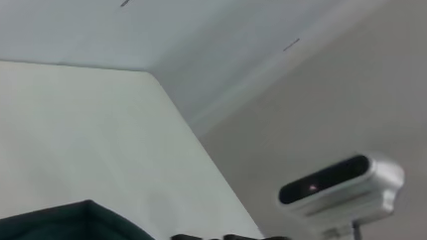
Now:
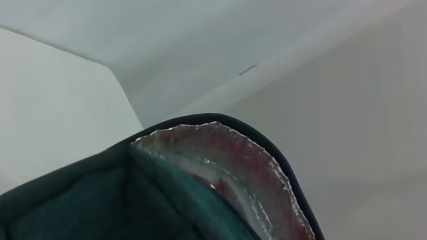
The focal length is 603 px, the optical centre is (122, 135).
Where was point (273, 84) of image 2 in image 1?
[317, 55]
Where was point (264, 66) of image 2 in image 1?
[303, 41]
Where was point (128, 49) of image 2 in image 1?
[163, 54]
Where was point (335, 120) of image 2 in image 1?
[382, 83]
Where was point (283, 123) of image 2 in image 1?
[330, 91]
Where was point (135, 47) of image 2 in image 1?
[169, 51]
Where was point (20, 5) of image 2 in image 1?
[58, 42]
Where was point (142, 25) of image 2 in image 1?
[172, 33]
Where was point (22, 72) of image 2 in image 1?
[67, 99]
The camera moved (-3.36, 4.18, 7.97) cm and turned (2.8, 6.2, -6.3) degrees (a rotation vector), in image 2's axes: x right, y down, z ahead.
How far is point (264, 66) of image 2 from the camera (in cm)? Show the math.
In image 1: (303, 41)
Lens distortion: small
With the camera's turn undone = (303, 41) rotated by (-2.8, -6.2, 6.3) degrees = (240, 89)
Disparity in x = 240 - 264 = -24 px
Pixels from centre = 240 - 122 = 118 px
Depth = (focal length * move right - pixels from centre * move ahead) / disparity = (603 * (-3.36) - 118 * 7.97) / (-24) = (-2026.08 - 940.46) / (-24) = -2966.54 / (-24) = 123.6 cm
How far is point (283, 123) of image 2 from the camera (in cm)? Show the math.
In image 1: (330, 91)
Lens distortion: small
With the camera's turn undone = (330, 91) rotated by (-2.8, -6.2, 6.3) degrees = (261, 140)
Disparity in x = 261 - 283 = -22 px
Pixels from centre = 261 - 122 = 139 px
Depth = (focal length * move right - pixels from centre * move ahead) / disparity = (603 * (-3.36) - 139 * 7.97) / (-22) = (-2026.08 - 1107.83) / (-22) = -3133.91 / (-22) = 142.5 cm
